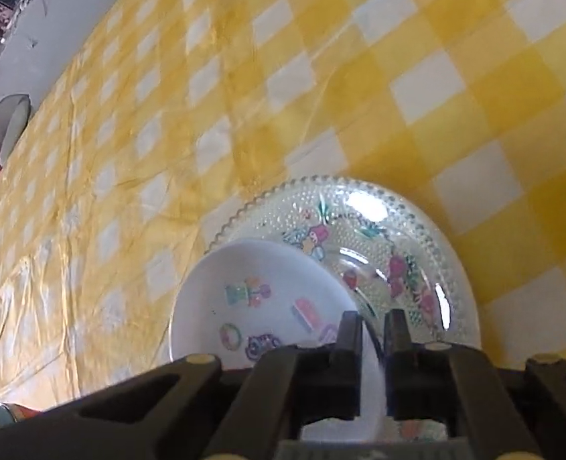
- Where along the depth axis is point (316, 136), counting from the camera in centimetres? Roughly is fine.
= 25
- Where along the depth axis is point (407, 49), counting from the camera in centimetres? Roughly is fine.
= 22
- Where along the depth axis is point (122, 10), counting from the camera in centimetres? Roughly is fine.
= 50
- Where along the depth axis is point (21, 219), counting from the camera in centimetres? Roughly is fine.
= 55
- Where along the depth axis is point (73, 112), counting from the camera in centimetres? Roughly is fine.
= 51
- Where along the depth axis is point (541, 332), counting from the camera in centimetres? Roughly is fine.
= 15
